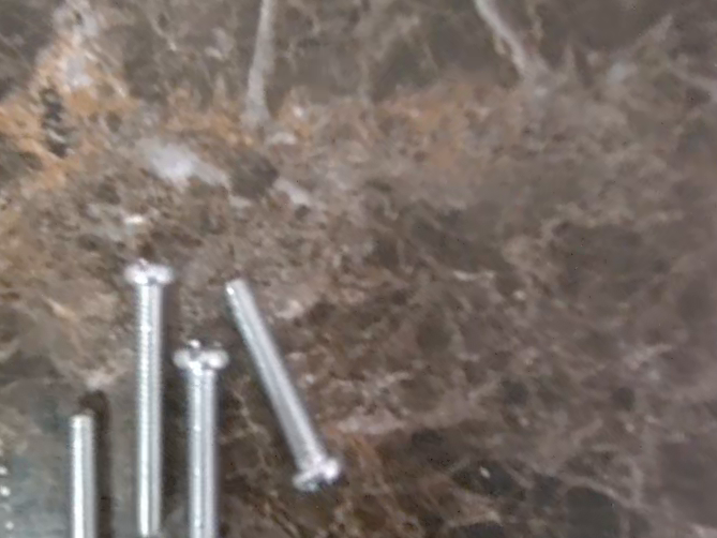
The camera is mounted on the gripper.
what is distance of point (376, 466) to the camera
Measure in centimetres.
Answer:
12.5 centimetres
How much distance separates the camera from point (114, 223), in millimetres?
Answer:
118 millimetres
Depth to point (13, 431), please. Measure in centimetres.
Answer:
11.8 centimetres
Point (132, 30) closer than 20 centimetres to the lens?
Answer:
Yep
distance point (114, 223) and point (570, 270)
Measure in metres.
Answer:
0.075 metres
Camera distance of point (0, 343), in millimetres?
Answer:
117 millimetres
